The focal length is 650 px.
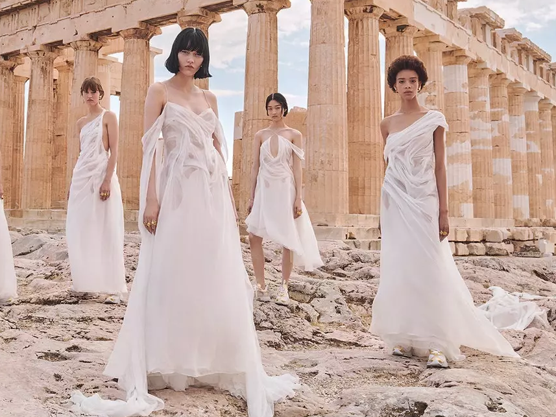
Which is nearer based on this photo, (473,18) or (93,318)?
(93,318)

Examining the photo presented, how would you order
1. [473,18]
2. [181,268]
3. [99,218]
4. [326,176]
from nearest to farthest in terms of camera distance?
[181,268]
[99,218]
[326,176]
[473,18]

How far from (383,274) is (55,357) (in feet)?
8.35

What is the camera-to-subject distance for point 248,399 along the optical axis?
11.1 ft

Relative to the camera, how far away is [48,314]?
5748 mm

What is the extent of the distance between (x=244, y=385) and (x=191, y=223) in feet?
3.09

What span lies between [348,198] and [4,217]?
38.6ft

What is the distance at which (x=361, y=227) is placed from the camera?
15.9 meters

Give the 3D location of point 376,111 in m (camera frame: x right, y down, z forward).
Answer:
(2.66, -2.70, 18.32)

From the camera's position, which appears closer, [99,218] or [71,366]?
[71,366]

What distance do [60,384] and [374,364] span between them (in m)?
2.23

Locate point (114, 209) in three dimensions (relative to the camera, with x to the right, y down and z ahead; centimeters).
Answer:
(-181, 1, 701)

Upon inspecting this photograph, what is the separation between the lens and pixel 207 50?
12.5ft

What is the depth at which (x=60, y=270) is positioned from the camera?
872 centimetres

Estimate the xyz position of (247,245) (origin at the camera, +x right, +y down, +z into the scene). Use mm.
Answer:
(-601, 698, 12444)

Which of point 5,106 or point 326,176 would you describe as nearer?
point 326,176

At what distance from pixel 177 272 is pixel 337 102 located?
1311 cm

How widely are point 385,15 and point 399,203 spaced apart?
48.9 feet

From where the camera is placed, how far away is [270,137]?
25.3ft

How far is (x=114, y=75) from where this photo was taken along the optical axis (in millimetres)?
27167

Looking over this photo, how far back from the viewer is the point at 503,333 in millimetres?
6191

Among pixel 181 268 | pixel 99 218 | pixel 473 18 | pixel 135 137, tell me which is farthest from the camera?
pixel 473 18

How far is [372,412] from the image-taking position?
11.9ft
